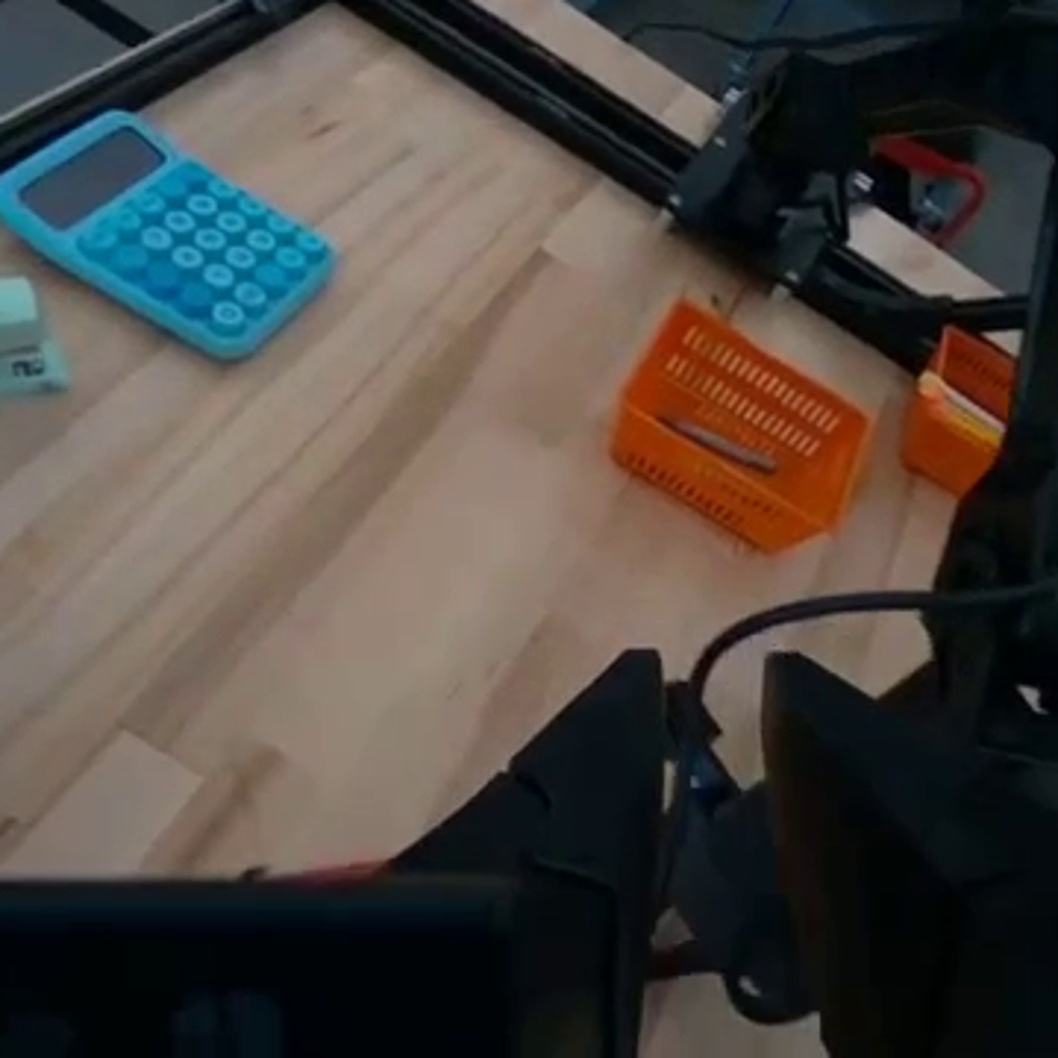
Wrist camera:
To approach the blue calculator, should a gripper at the image's centre head left or right in the picture?
(A) left
(B) right
Answer: A
If the image were rotated by two quarter turns, would the blue calculator sit on the left or right?
(A) left
(B) right
Answer: B
